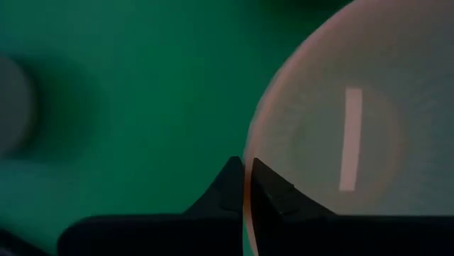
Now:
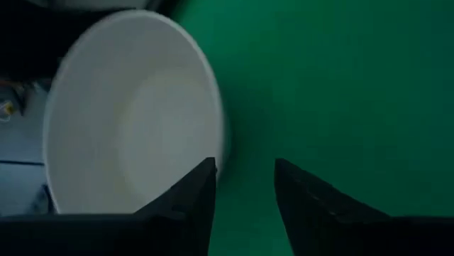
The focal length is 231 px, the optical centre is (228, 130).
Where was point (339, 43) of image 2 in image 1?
[83, 20]
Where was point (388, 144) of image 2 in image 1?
[117, 67]
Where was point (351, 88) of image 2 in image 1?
[94, 43]
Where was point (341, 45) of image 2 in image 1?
[84, 21]
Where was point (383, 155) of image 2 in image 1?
[116, 74]
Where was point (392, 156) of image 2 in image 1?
[120, 73]
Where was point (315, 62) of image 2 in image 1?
[74, 34]
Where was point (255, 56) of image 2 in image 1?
[40, 39]
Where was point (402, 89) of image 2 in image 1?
[115, 37]
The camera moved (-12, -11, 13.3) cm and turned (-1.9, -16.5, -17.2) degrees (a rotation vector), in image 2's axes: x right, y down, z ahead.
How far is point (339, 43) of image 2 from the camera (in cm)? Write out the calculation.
Same point in image 1: (83, 20)
Lens distortion: small
Corrected for the turn = (83, 20) rotated by (1.9, 16.5, 17.2) degrees = (196, -3)
Parallax in x = 196 - 339 = -143 px
Pixels from centre = 196 - 228 = -32 px
Depth = (focal length × move right - pixels from centre × move ahead) / parallax = (231 × (-12) - (-32) × 13.3) / (-143) = (-2772 - (-425.6)) / (-143) = -2346.4 / (-143) = 16.4 cm
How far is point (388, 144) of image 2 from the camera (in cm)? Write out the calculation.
Same point in image 1: (117, 67)
Lens distortion: small
Corrected for the turn = (117, 67) rotated by (1.9, 16.5, 17.2) degrees = (211, 45)
Parallax in x = 211 - 388 = -177 px
Pixels from centre = 211 - 228 = -17 px
Depth = (focal length × move right - pixels from centre × move ahead) / parallax = (231 × (-12) - (-17) × 13.3) / (-177) = (-2772 - (-226.1)) / (-177) = -2545.9 / (-177) = 14.4 cm
